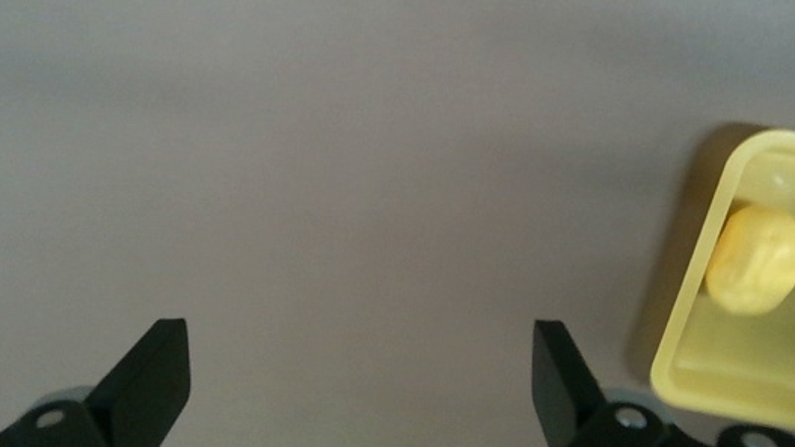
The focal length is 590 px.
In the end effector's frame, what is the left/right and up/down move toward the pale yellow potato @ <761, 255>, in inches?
11 to the right / 2 down
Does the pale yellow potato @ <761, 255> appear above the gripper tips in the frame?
yes
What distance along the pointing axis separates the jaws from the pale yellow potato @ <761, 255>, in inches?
11
